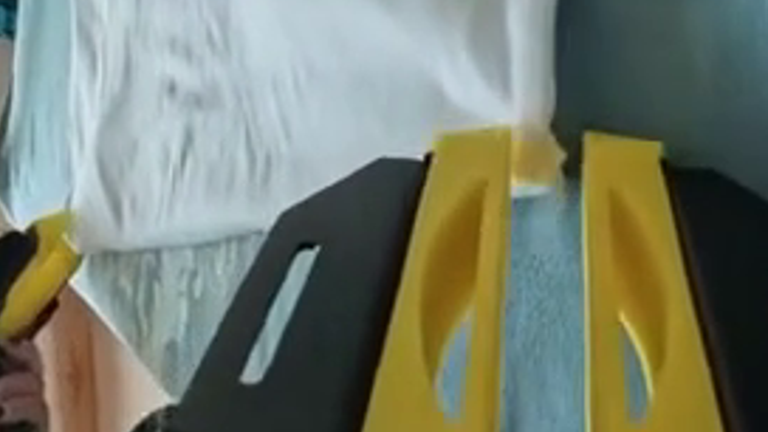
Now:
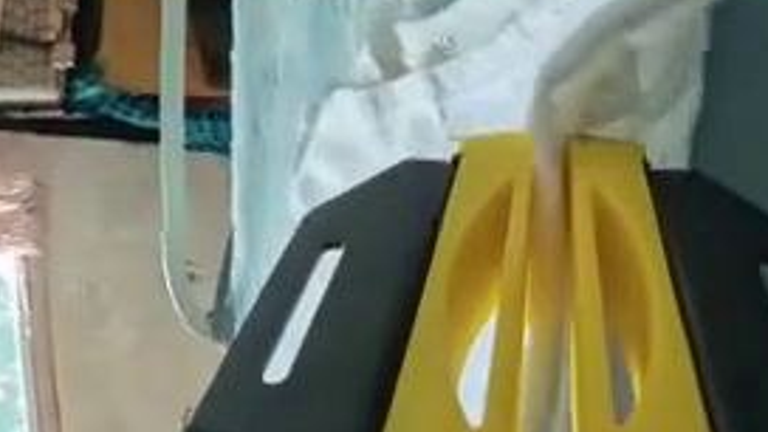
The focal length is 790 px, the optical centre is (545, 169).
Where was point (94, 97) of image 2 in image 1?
out of view
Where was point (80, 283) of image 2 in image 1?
out of view
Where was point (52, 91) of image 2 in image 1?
out of view
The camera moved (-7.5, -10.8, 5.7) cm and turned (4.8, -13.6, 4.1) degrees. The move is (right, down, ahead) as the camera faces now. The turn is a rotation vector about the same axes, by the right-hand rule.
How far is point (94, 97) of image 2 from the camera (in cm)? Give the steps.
Same point in image 1: out of view, so can't triangulate
Estimated depth: about 299.2 cm
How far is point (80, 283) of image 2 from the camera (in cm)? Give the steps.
Same point in image 1: out of view, so can't triangulate
Estimated depth: about 365.2 cm
